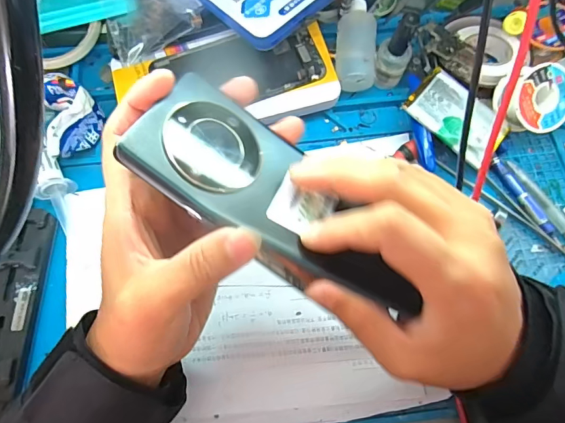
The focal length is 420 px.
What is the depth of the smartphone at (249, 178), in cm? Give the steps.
Edges: (146, 111), (421, 306)
True span across the line of sight ~ 17.7 cm
Apparent span = sqrt((421 - 146)**2 + (306 - 111)**2) = 337 px
Distance = focal length * true span / apparent span = 420 * 17.7 / 337 = 22.1 cm
